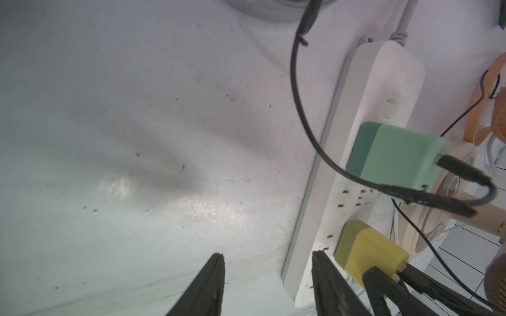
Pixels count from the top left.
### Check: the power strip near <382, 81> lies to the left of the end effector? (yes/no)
No.

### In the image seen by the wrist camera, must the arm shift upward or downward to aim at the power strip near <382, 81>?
Up.

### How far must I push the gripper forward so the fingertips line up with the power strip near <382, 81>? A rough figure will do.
Approximately 8 cm.

